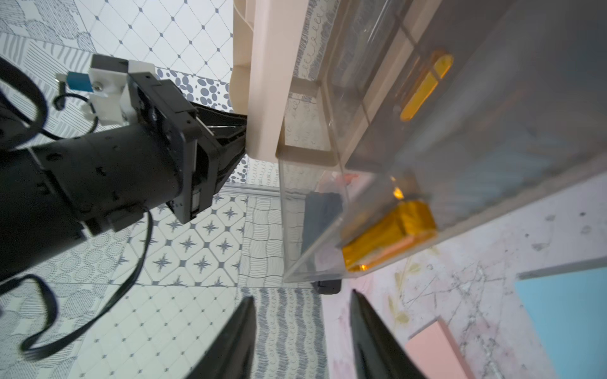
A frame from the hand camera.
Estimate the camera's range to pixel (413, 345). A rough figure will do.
Around 29 cm.

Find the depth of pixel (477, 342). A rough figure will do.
Around 22 cm.

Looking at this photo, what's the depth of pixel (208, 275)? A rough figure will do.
Around 64 cm.

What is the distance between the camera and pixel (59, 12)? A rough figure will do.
Around 40 cm.

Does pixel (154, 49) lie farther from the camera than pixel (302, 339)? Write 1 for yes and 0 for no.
0

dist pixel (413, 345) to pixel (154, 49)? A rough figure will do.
Around 69 cm.

